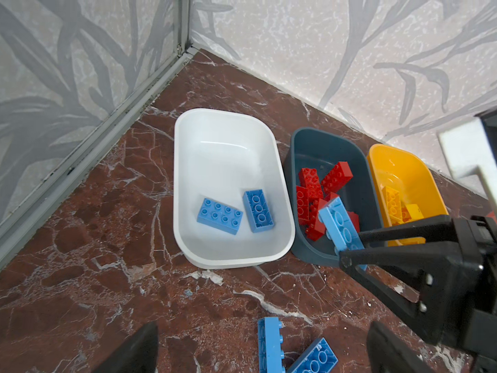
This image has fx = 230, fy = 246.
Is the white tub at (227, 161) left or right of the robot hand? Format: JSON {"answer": "left"}
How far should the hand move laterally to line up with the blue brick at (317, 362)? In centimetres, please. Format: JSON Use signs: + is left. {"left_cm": -7.3}
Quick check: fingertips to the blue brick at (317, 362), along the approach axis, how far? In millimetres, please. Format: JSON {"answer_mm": 118}
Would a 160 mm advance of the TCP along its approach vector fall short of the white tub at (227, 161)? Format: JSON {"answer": true}
